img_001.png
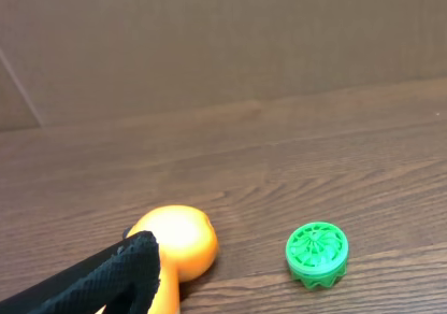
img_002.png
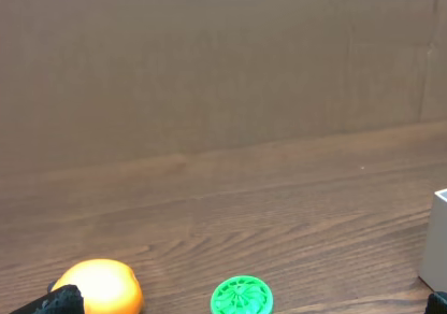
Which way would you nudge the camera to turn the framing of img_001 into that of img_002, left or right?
right

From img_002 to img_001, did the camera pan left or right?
left

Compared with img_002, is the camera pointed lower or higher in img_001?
lower

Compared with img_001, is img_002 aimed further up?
yes

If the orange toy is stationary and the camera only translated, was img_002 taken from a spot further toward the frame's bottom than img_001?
no

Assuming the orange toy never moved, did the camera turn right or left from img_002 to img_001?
left

